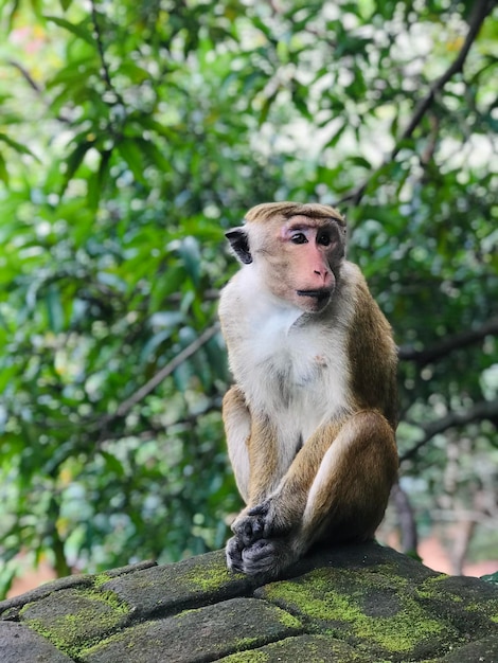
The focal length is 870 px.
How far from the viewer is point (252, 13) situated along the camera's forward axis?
5.32 metres

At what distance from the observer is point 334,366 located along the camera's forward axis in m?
2.65

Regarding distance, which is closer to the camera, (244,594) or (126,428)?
(244,594)

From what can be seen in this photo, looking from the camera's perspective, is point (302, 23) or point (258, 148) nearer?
point (302, 23)

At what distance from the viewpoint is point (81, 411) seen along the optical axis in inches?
197

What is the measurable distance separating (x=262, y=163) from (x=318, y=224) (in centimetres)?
291

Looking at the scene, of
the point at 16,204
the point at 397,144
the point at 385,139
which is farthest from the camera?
the point at 385,139

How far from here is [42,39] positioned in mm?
7129

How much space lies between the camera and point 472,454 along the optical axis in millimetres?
6320

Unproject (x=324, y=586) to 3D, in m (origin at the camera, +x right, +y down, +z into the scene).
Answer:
(0.20, 0.68, 2.33)

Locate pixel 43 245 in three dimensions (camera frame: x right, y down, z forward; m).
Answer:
(-1.06, -0.45, 4.50)

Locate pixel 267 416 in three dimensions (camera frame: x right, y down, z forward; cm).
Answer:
(6, 28, 286)

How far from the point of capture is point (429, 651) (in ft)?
6.29

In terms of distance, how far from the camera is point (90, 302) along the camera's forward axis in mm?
4938

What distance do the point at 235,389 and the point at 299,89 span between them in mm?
2288

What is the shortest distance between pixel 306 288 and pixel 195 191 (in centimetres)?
270

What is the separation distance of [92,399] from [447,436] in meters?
2.80

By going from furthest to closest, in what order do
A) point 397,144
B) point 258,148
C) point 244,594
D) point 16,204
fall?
point 258,148 > point 16,204 > point 397,144 > point 244,594

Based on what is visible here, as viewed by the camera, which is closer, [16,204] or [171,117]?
[16,204]

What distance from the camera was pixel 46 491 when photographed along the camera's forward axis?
4.95m

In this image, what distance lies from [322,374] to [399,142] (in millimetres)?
1713

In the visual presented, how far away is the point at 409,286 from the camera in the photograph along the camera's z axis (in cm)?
473

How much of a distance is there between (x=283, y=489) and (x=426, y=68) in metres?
4.76
